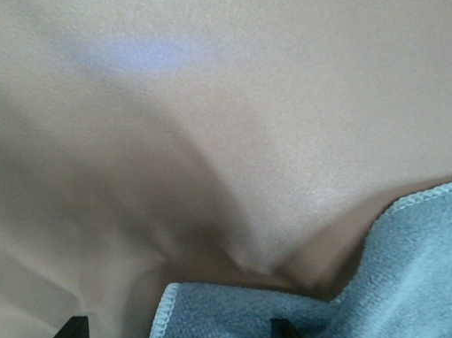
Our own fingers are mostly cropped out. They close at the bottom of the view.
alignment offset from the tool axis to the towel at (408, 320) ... right 0.11 m and up 0.00 m
